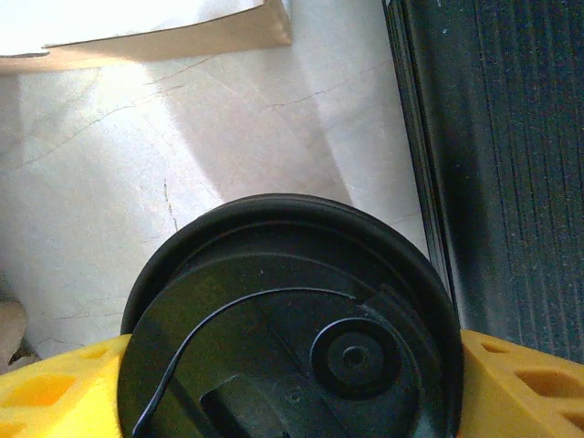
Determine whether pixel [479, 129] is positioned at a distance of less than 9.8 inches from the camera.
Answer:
yep
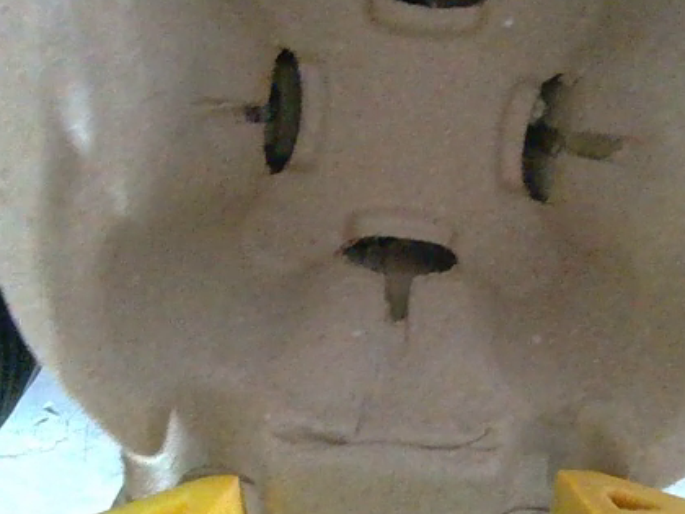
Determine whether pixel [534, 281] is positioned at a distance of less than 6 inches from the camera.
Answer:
yep
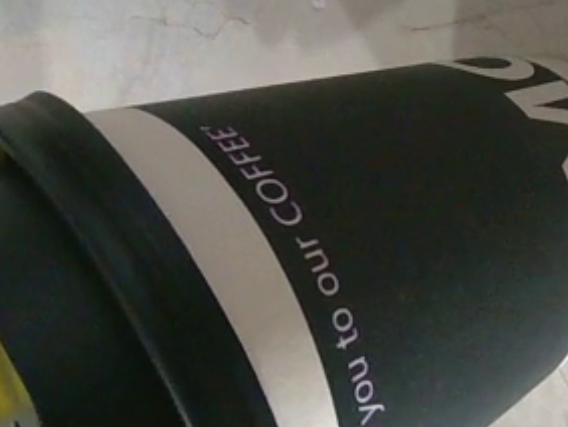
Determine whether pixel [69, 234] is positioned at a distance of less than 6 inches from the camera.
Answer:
yep
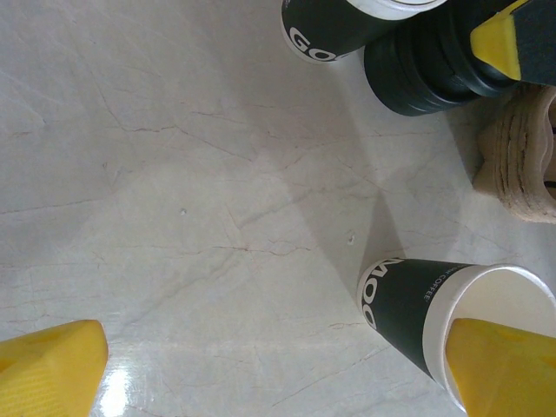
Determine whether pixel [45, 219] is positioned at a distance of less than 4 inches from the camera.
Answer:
nope
